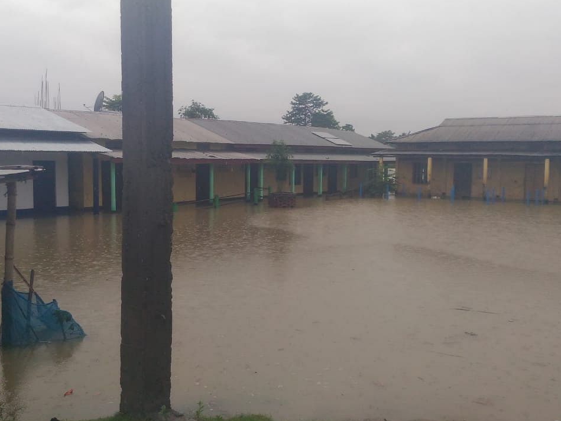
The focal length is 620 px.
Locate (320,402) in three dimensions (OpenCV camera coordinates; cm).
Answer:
(36, 171, 551)

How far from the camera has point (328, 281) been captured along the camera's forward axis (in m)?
10.5

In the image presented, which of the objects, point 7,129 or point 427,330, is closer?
point 427,330

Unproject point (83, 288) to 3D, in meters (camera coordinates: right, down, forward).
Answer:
(-3.09, 1.22, 9.67)

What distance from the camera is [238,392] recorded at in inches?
226

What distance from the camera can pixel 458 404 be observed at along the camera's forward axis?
215 inches

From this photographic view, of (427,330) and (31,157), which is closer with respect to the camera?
(427,330)

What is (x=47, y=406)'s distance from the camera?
5.38 metres

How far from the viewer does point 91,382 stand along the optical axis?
5953 mm

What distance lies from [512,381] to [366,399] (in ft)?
4.98

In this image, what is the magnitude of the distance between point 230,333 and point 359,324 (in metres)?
1.66

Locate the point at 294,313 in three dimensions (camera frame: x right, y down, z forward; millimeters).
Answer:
(185, 1403, 8422)

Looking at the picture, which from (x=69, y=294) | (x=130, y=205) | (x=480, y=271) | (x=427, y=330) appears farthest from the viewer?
(x=480, y=271)

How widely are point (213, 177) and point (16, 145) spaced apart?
838 cm

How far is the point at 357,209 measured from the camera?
960 inches

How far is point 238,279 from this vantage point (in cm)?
1058

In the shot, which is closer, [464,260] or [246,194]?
[464,260]

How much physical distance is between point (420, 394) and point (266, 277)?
539cm

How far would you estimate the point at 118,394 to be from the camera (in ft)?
18.5

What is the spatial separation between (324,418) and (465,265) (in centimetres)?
761

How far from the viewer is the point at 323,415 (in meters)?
5.22

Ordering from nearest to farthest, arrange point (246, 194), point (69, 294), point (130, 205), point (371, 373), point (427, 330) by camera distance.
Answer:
point (130, 205) < point (371, 373) < point (427, 330) < point (69, 294) < point (246, 194)

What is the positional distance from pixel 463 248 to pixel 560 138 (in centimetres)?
1669
